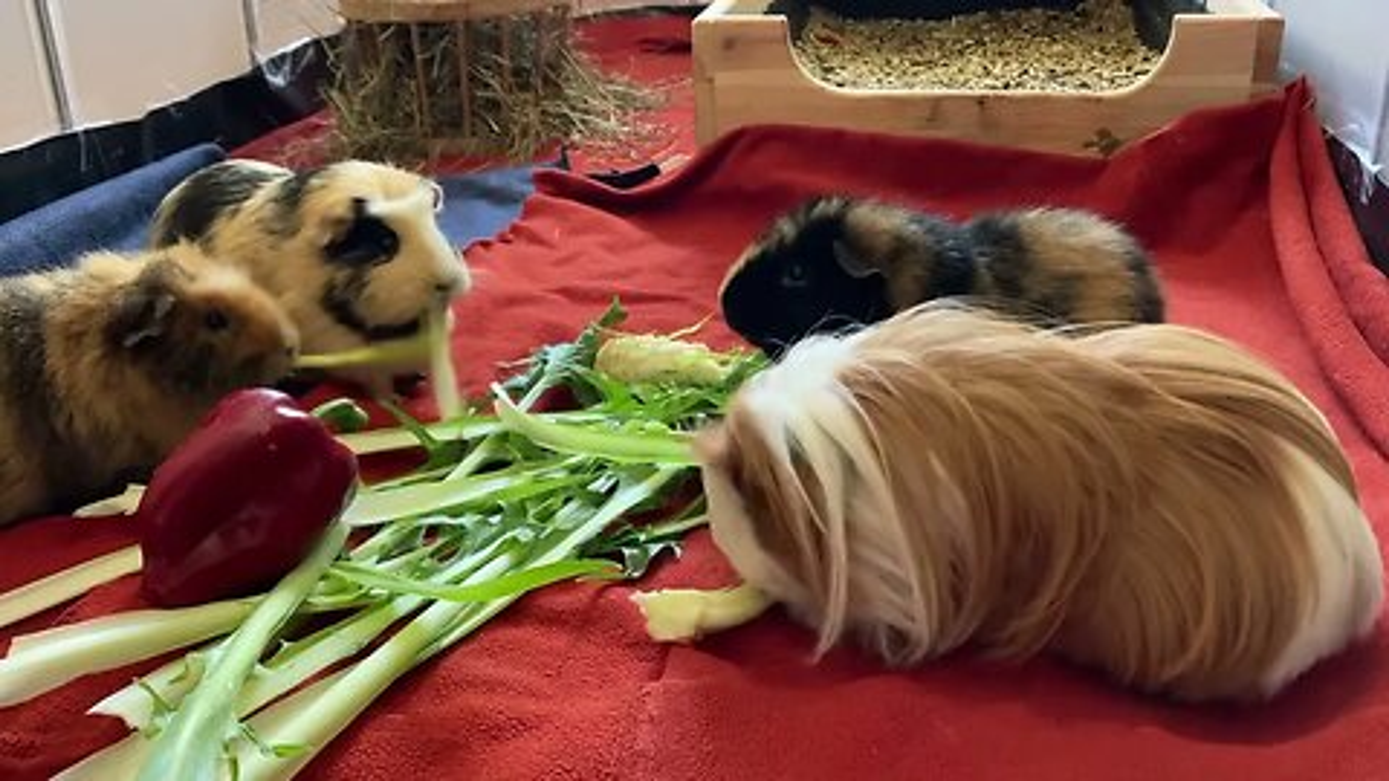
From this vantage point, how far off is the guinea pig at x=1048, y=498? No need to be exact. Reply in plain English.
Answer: I'd estimate 79 centimeters.
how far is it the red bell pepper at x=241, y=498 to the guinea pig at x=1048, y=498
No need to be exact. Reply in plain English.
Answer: It's about 30 centimeters.
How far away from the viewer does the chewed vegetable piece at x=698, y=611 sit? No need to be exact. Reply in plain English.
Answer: It's roughly 85 centimeters from the lens.
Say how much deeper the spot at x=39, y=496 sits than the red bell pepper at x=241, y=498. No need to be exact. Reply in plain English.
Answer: 14 centimeters, approximately.
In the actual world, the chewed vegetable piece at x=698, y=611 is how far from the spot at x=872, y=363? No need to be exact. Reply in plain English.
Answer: Looks like 12 centimeters.
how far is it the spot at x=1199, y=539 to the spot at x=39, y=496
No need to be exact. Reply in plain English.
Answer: It comes to 51 centimeters.
